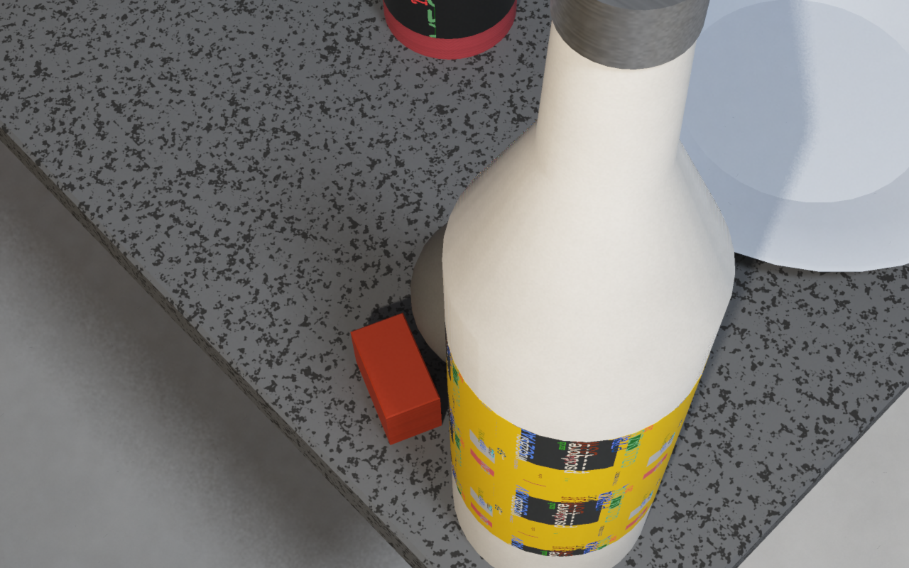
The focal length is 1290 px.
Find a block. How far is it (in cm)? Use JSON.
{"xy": [397, 378], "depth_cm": 49.2}
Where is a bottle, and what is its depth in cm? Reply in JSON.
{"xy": [583, 295], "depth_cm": 30.0}
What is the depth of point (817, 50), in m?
0.593
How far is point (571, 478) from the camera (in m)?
0.377
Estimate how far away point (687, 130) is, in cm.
57.3
